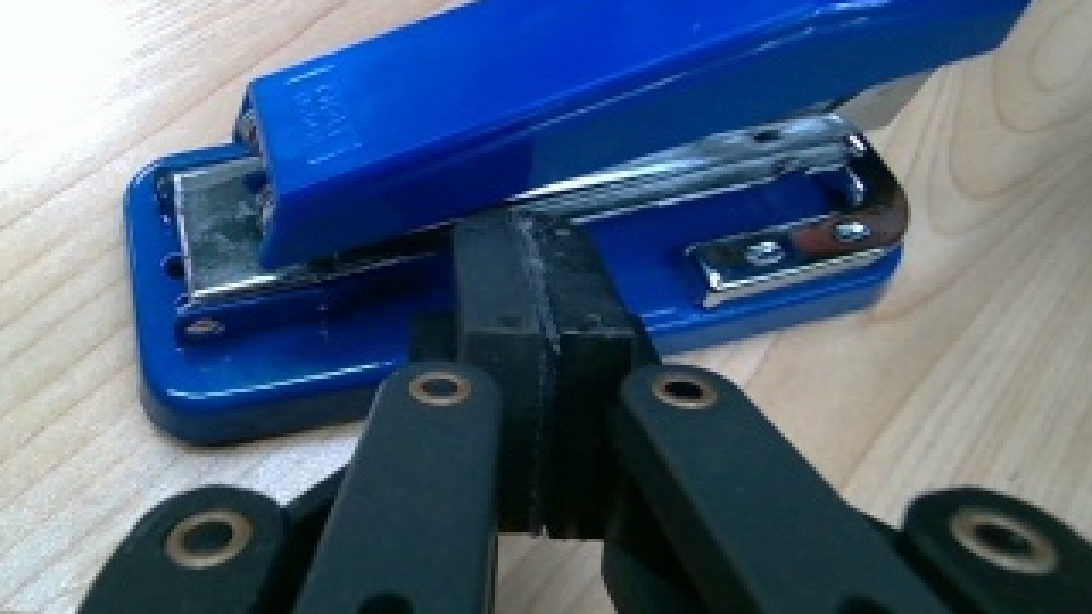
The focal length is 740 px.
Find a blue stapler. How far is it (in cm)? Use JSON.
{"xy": [650, 97], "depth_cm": 9.4}
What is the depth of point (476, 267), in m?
0.077
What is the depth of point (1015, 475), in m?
0.121
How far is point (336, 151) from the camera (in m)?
0.094
